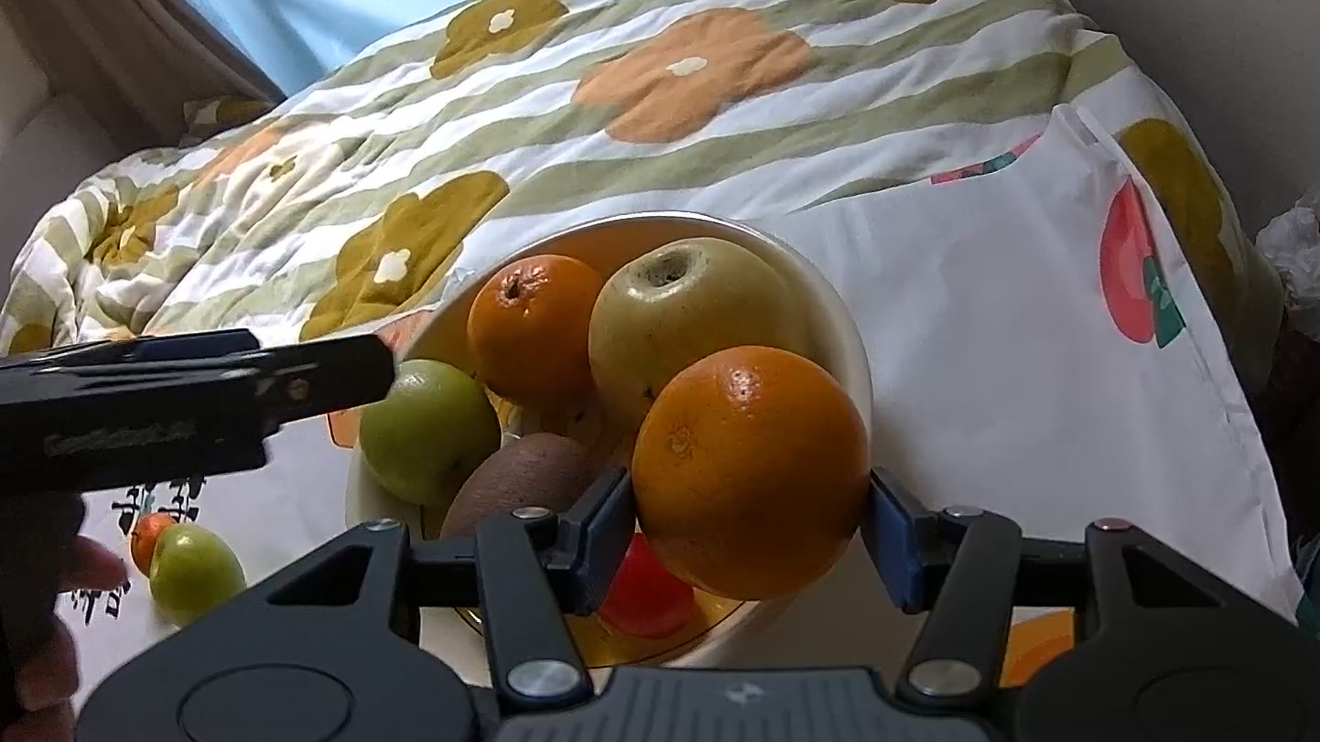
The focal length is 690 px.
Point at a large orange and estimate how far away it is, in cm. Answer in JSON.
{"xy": [750, 465], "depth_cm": 11.8}
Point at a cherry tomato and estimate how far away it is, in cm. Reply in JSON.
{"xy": [648, 601], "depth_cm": 18.9}
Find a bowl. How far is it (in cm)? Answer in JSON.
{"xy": [607, 245], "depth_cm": 28.5}
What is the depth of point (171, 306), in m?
0.83
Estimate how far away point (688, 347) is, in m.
0.20
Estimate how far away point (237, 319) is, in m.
0.75
